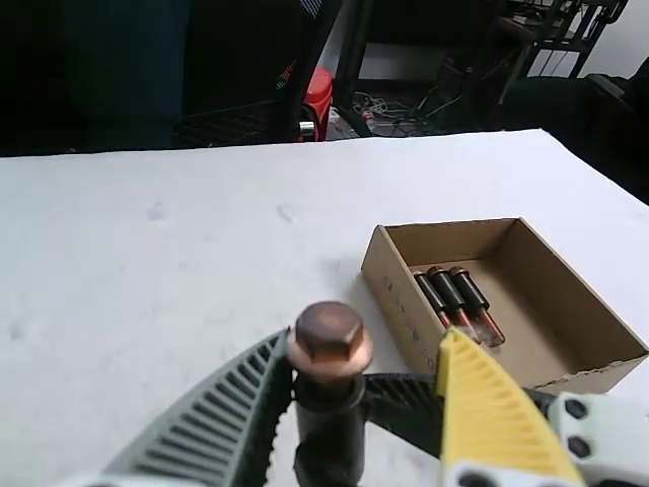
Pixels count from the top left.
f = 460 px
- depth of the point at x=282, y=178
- around 47.6 cm
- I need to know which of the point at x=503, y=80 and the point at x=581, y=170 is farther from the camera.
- the point at x=503, y=80
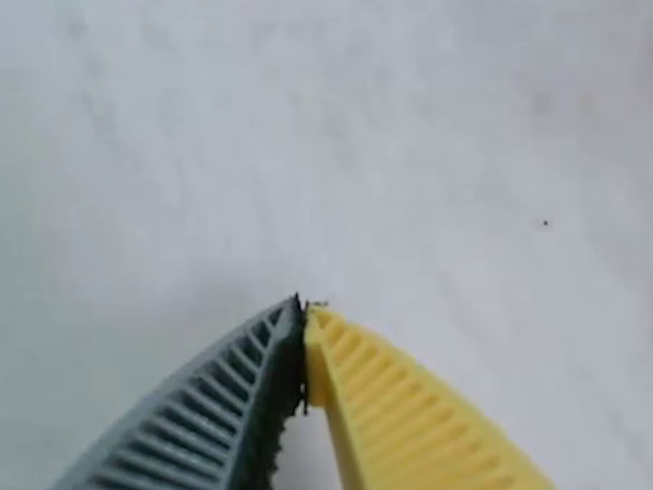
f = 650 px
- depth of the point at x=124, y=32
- around 17.1 cm
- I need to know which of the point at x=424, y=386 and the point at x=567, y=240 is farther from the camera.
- the point at x=567, y=240
